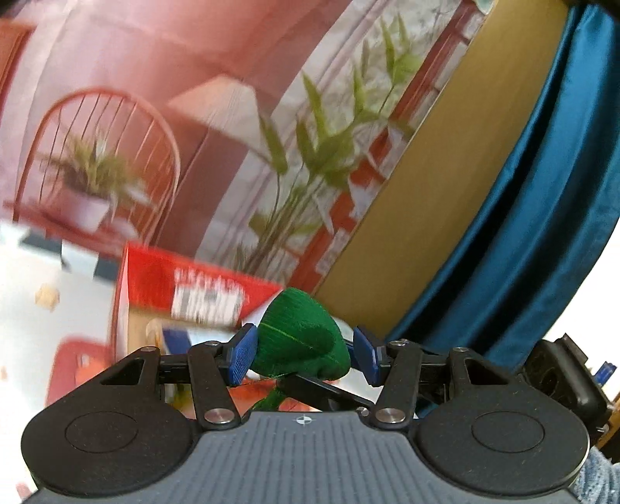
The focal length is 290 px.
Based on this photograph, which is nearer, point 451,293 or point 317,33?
point 317,33

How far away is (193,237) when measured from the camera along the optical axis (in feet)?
2.28

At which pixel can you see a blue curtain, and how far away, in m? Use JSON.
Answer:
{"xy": [543, 194], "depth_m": 0.524}

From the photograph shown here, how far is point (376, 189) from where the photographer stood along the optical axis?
0.81 m

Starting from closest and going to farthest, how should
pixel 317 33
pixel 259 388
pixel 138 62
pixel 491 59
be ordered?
pixel 259 388, pixel 138 62, pixel 317 33, pixel 491 59

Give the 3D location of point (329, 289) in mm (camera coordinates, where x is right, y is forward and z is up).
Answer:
(76, 919, -89)

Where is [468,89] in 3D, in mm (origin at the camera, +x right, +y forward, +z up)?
(515, 690, 541)

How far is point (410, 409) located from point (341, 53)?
0.76 meters

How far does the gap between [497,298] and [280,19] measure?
0.82 metres

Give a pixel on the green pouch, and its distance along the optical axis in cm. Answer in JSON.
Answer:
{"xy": [301, 342], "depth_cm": 14.6}

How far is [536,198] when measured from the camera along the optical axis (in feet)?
1.77

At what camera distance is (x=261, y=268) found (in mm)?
814

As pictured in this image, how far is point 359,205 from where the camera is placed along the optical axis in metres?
0.82

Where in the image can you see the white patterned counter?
[42, 310]

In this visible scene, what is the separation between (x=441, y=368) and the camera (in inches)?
3.47

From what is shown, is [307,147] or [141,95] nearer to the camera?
[141,95]

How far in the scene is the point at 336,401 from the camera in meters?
0.14

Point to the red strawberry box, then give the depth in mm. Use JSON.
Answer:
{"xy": [185, 295], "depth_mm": 467}

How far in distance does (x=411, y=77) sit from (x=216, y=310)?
786mm

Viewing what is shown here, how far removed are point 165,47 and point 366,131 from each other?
1.794 feet

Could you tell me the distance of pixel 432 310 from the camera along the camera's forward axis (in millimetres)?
816
